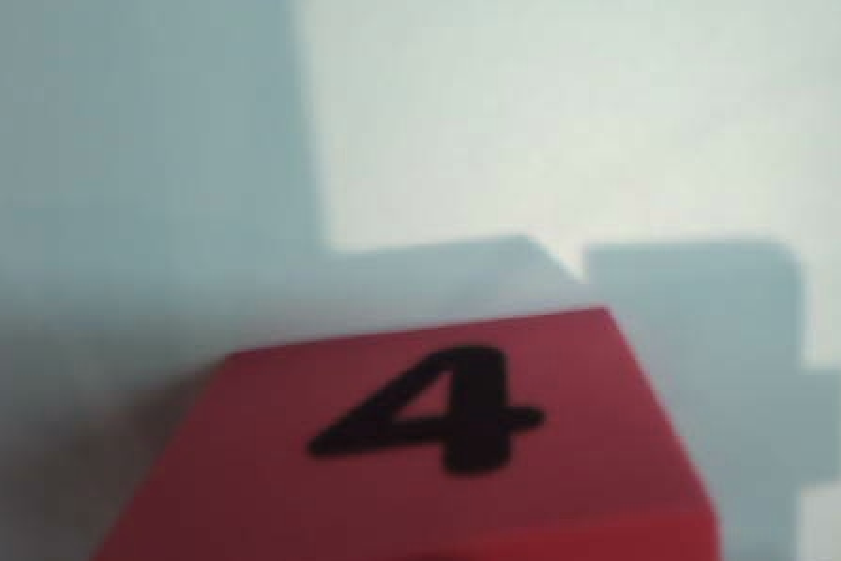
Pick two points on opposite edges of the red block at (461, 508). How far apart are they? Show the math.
True size ≈ 5.2 cm
Opposite edges: (127, 508), (711, 508)
Size in the image = 711 − 127 = 584 px
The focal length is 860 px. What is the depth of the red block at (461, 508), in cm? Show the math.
Depth = focal length × true size / size in the image = 860 × 5.2 / 584 = 7.7 cm
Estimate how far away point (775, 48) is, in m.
0.111
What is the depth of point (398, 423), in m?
0.090
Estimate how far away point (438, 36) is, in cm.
10.7
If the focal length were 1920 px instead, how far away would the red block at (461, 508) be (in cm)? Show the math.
Depth = focal length × true size / size in the image = 1920 × 5.2 / 584 = 17.1 cm
